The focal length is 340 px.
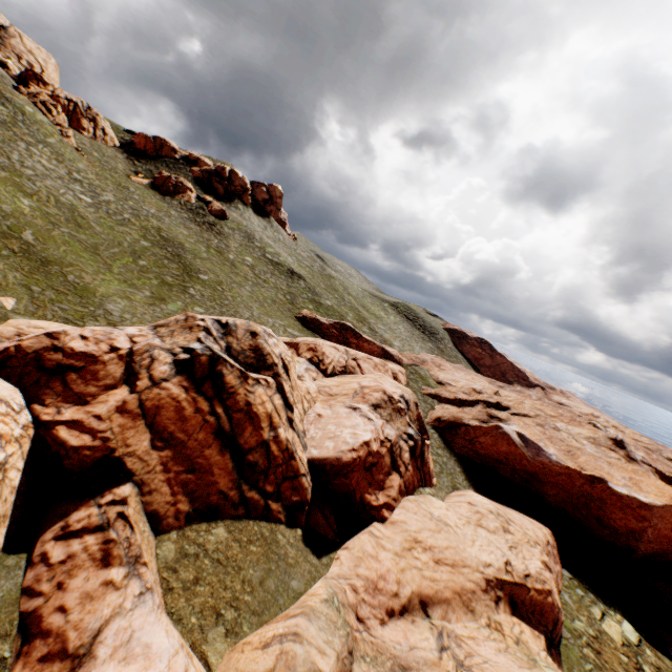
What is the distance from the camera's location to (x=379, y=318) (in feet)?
222

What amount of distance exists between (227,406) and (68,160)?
4219 cm

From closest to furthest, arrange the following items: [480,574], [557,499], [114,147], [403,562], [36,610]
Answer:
[36,610]
[403,562]
[480,574]
[557,499]
[114,147]

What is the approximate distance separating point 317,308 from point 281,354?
28877 millimetres

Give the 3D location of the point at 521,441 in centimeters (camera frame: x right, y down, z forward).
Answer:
(2065, 1176, 3744)

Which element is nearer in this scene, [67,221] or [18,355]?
[18,355]

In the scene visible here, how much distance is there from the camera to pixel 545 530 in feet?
100.0

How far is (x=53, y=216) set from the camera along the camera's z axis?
2983 centimetres

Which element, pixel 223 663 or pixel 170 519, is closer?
pixel 223 663

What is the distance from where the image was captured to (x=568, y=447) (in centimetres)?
4297

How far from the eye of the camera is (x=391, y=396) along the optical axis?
29.1m

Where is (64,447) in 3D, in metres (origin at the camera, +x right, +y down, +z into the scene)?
(-11.19, 4.61, 13.85)

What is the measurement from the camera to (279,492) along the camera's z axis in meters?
19.3

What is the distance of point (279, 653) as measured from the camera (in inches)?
493

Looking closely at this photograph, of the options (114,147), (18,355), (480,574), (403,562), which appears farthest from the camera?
(114,147)

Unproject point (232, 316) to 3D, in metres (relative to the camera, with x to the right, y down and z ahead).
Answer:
(-10.73, -2.01, 34.84)

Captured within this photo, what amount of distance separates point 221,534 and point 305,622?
18.0 feet

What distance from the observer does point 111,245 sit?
108ft

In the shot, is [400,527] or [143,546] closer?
[143,546]

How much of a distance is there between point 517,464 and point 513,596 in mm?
19104

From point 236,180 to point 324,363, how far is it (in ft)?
151

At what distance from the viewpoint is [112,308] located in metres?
25.5

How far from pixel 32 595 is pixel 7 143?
4211cm
